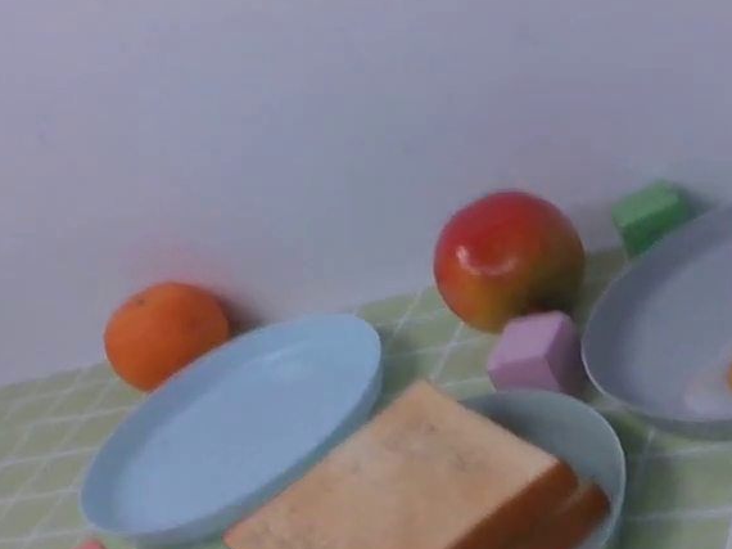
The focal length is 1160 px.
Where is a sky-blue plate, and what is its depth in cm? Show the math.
Pixel: (257, 409)
Opposite edges: (98, 528), (372, 326)
Size in the image = √((372 - 98)² + (528 - 326)²) = 340 px
Physical size ≈ 18.7 cm
Distance = focal length · physical size / size in the image = 1160 · 18.7 / 340 = 63.8 cm
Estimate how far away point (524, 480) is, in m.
0.45
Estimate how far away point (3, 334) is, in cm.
88.0
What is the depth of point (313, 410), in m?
0.65
